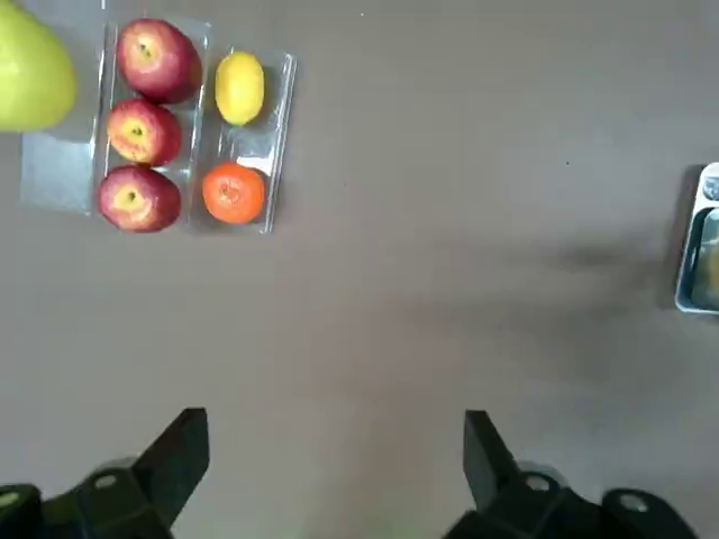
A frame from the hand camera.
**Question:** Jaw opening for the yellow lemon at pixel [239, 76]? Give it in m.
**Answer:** 0.055 meters

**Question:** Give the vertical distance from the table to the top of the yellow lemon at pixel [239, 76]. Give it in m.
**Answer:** 0.083 meters

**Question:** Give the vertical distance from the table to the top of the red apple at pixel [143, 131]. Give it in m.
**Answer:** 0.151 meters

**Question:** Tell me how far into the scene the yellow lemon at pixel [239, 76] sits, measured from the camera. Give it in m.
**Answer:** 0.499 meters

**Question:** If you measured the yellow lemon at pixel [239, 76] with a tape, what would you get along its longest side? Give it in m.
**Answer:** 0.081 meters

